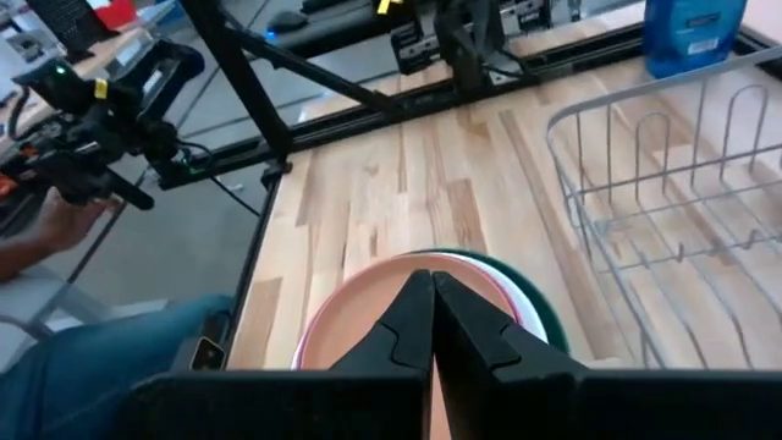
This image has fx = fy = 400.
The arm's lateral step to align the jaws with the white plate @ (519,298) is 10 centimetres right.
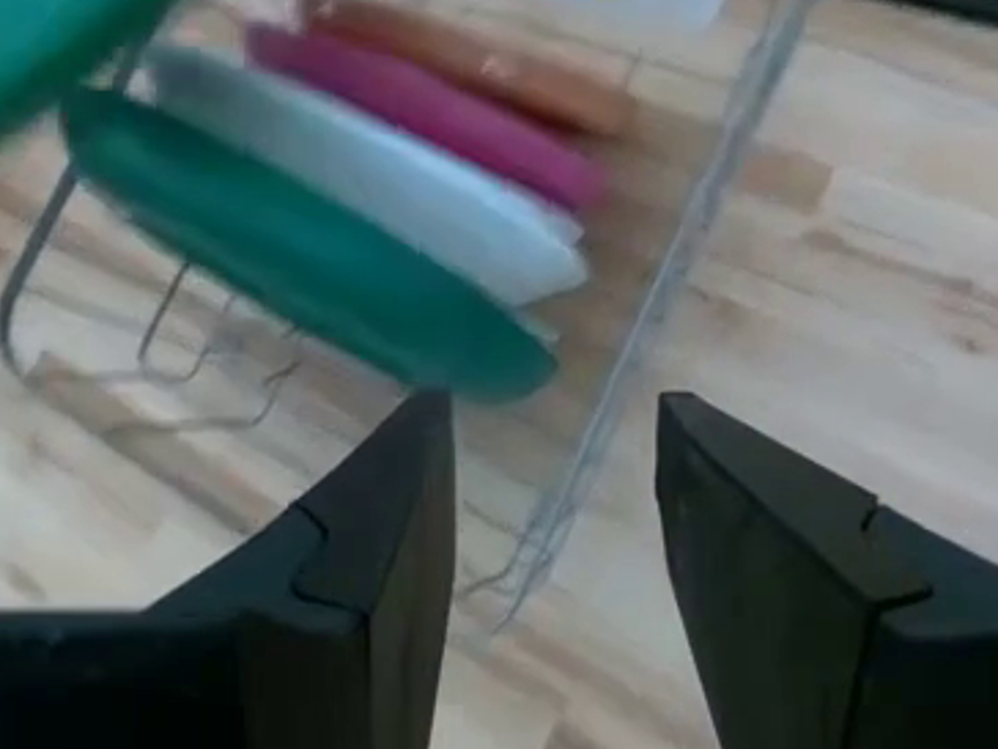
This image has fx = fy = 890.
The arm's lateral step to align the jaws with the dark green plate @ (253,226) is 9 centimetres left.
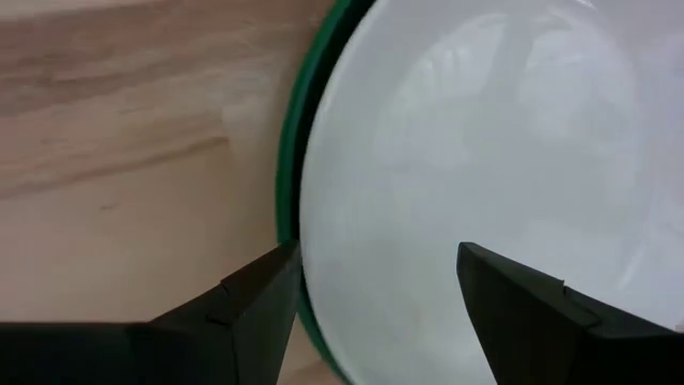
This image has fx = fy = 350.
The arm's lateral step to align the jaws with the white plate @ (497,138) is 6 centimetres right.
